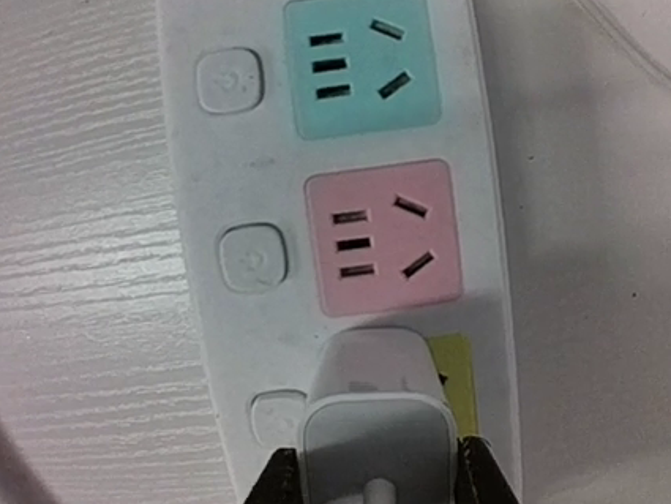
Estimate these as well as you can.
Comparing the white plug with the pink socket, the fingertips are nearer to the white plug.
